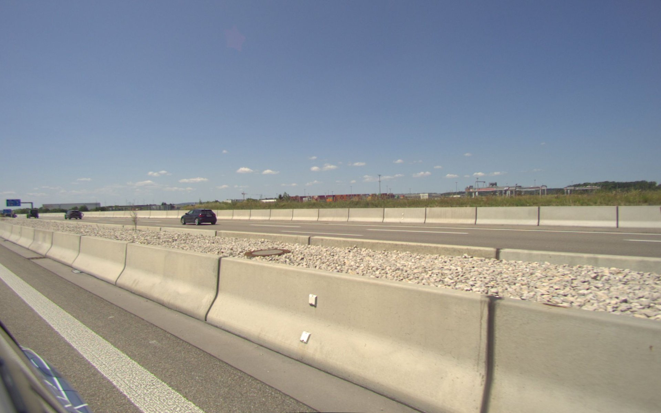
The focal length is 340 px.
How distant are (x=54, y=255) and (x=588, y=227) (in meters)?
23.4

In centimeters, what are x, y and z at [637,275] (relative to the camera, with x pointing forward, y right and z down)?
(328, 298, 65)

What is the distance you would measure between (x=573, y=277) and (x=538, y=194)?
2357 centimetres

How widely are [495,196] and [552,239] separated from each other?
12571mm

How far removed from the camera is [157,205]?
233 ft

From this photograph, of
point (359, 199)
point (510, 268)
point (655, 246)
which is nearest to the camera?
point (510, 268)

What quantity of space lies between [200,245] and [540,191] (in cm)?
2412

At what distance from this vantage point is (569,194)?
73.0 ft

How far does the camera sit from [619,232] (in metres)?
16.0

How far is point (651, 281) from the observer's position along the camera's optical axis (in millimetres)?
3075

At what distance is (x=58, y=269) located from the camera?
890cm

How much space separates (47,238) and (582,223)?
2448cm

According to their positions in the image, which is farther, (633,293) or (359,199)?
(359,199)

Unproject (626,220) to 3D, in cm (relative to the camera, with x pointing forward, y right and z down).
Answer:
(1740, 1526, 73)

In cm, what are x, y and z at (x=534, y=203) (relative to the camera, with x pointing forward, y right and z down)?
(2294, 1398, -10)

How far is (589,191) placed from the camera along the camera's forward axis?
854 inches

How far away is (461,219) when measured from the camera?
22.9 m

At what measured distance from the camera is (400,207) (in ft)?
96.4

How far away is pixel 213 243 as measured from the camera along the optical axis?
758 cm

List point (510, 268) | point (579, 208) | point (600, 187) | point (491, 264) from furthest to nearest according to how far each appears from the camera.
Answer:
point (600, 187), point (579, 208), point (491, 264), point (510, 268)

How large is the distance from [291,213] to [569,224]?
74.3 ft

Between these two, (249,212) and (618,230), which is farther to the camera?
(249,212)

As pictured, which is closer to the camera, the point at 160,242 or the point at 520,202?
the point at 160,242
